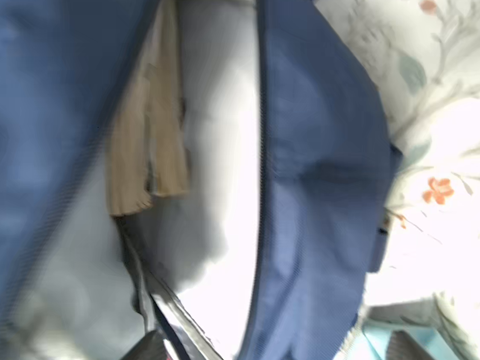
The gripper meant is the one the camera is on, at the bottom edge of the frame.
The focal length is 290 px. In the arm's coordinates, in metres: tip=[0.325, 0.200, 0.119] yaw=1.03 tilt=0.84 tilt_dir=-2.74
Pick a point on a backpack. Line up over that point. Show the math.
Backpack: pixel (16, 26)
Spot straight below the gripper: (405, 274)
Error right in the picture ≈ -0.084 m
Error up in the picture ≈ 0.106 m
Picture right, in the arm's axes = (cos(yaw), sin(yaw)) = (cos(1.03), sin(1.03)) = (0.515, 0.857)
Picture up, in the arm's axes = (-sin(yaw), cos(yaw)) = (-0.857, 0.515)
Move = error right · picture right + error up · picture up = -0.084 · (0.515, 0.857) + 0.106 · (-0.857, 0.515) = (-0.134, -0.017) m
Goal = tip + move = (0.325, 0.200) + (-0.134, -0.017) = (0.191, 0.183) m
Length of the move = √((-0.134)² + (-0.017)²) = 0.135 m
Lined up to begin with (within 0.02 m)? 0.135 ≥ 0.02, so no
